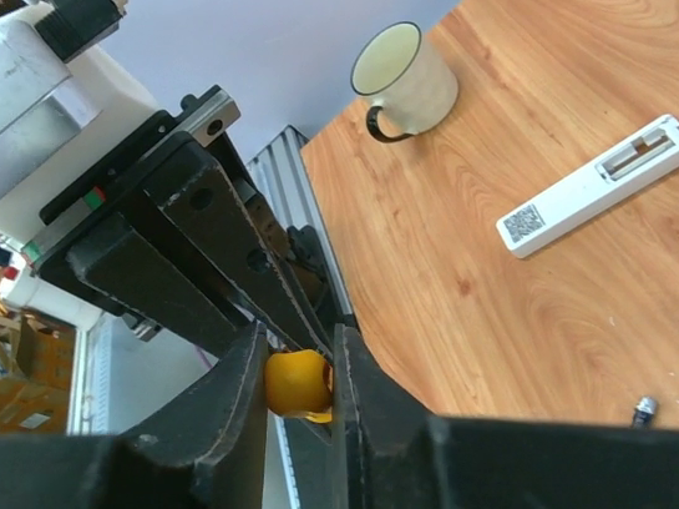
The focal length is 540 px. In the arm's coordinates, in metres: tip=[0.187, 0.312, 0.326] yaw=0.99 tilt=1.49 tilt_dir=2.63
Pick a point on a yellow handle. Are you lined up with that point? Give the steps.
Yellow handle: pixel (297, 383)
Going straight down, the gripper lands at: (610, 501)
Offset right in the picture ≈ 0.016 m (measured parallel to the ground, though from here the point appears left of the landing spot)
Offset up in the picture ≈ -0.021 m (measured parallel to the ground, though from here the point appears above the landing spot)
Picture right, in the arm's axes = (cos(yaw), sin(yaw)) = (cos(0.99), sin(0.99)) = (0.549, 0.836)
Picture up, in the arm's axes = (-sin(yaw), cos(yaw)) = (-0.836, 0.549)
Move = offset right * picture right + offset up * picture up = 0.016 * (0.549, 0.836) + (-0.021) * (-0.836, 0.549) = (0.026, 0.002) m
New position = tip + move = (0.187, 0.312) + (0.026, 0.002) = (0.213, 0.314) m
Distance to move = sqrt(0.026^2 + 0.002^2) = 0.026 m
Lined up (within 0.02 m)? 0.026 >= 0.02, so no
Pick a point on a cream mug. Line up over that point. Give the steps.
Cream mug: pixel (408, 72)
Going straight down, the gripper lands at: (610, 501)
Offset right in the picture ≈ -0.044 m
Offset up in the picture ≈ 0.389 m
Picture right, in the arm's axes = (cos(yaw), sin(yaw)) = (cos(0.99), sin(0.99)) = (0.549, 0.836)
Picture up, in the arm's axes = (-sin(yaw), cos(yaw)) = (-0.836, 0.549)
Move = offset right * picture right + offset up * picture up = -0.044 * (0.549, 0.836) + 0.389 * (-0.836, 0.549) = (-0.349, 0.177) m
New position = tip + move = (0.187, 0.312) + (-0.349, 0.177) = (-0.162, 0.489) m
Distance to move = sqrt((-0.349)^2 + 0.177^2) = 0.391 m
Lined up to begin with (within 0.02 m)? 0.391 >= 0.02, so no
